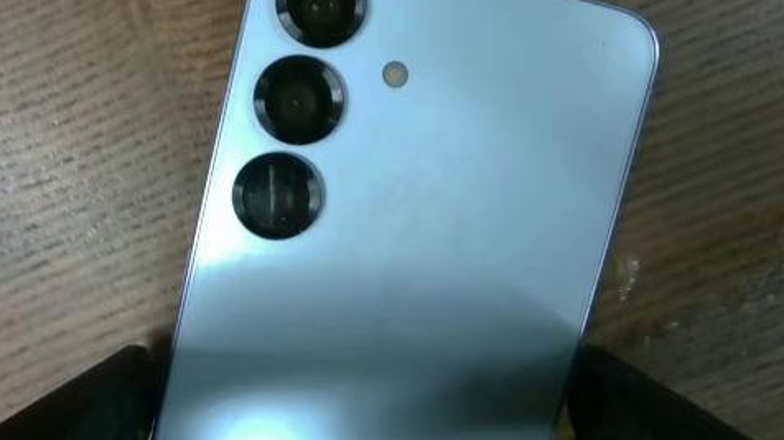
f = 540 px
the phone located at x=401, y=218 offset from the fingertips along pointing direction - 1 cm
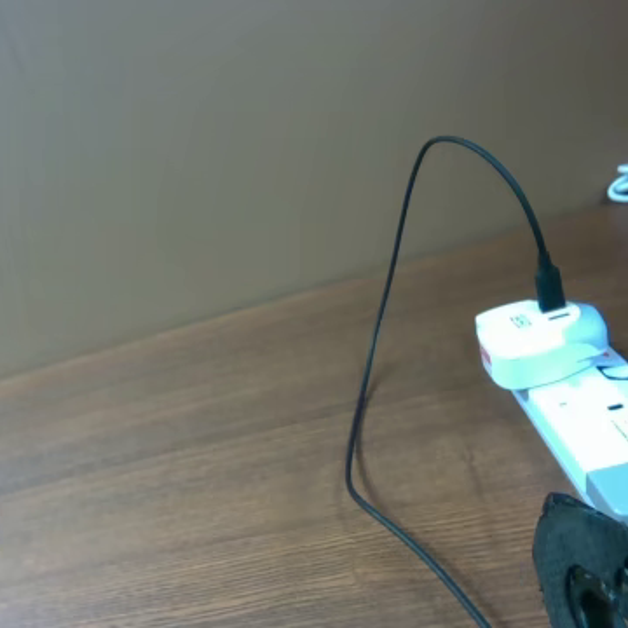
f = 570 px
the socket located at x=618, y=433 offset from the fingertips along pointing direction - 17 cm
